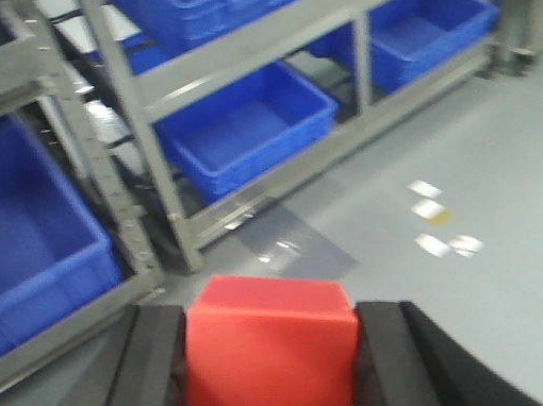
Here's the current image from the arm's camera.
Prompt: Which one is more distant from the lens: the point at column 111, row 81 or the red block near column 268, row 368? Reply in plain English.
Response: Ranking the point at column 111, row 81 and the red block near column 268, row 368 by depth, the farther comes out as the point at column 111, row 81.

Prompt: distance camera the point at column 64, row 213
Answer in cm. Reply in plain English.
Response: Looking through the camera, the point at column 64, row 213 is about 131.2 cm away.

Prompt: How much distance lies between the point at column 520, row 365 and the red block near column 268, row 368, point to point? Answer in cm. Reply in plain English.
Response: From the point at column 520, row 365 to the red block near column 268, row 368 it is 112.9 cm.

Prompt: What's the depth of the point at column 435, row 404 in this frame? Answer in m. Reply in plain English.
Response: The point at column 435, row 404 has a depth from the camera of 0.089 m.

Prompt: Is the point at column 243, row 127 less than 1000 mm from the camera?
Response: No

